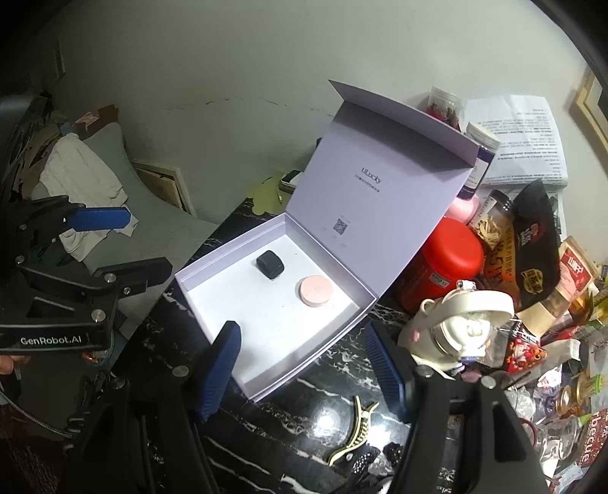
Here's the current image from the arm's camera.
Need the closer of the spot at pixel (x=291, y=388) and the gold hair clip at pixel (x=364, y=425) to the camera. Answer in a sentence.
Out of the spot at pixel (x=291, y=388) and the gold hair clip at pixel (x=364, y=425), closest to the camera is the gold hair clip at pixel (x=364, y=425).

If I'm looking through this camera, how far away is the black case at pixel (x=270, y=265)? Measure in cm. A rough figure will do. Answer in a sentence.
The black case at pixel (x=270, y=265) appears at a camera distance of 38 cm.

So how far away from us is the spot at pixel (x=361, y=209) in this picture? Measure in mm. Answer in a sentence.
The distance between the lens and the spot at pixel (x=361, y=209) is 321 mm.

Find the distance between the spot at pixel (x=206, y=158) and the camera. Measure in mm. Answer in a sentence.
Along the camera's viewing axis, the spot at pixel (x=206, y=158) is 669 mm out.

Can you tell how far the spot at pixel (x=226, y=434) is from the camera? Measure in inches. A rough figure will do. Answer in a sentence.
Relative to the camera, the spot at pixel (x=226, y=434) sits at a depth of 10 in.

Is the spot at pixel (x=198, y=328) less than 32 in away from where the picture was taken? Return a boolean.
true

